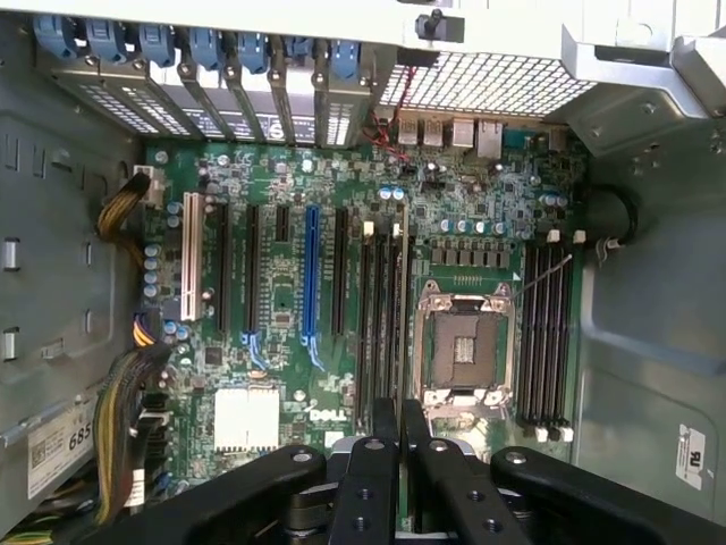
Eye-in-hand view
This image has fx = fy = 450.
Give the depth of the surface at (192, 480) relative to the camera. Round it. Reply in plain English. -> The surface at (192, 480) sits about 32 centimeters away.
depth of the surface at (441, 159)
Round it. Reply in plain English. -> Somewhere near 33 centimeters.
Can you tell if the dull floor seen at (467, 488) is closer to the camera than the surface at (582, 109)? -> I can't find the dull floor in this picture.
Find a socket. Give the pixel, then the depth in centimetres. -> (463, 346), 33 centimeters
